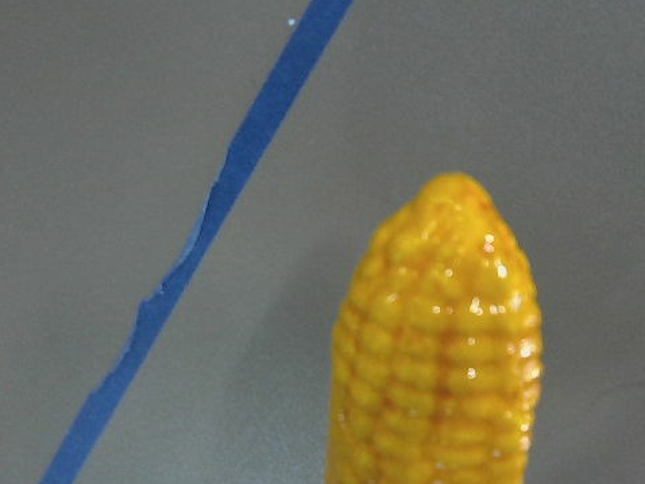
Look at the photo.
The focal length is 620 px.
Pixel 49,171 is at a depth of 20.0 centimetres.
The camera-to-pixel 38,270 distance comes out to 20.9 centimetres.
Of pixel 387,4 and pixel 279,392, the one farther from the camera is pixel 279,392.
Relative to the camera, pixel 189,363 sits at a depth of 20.9 centimetres.
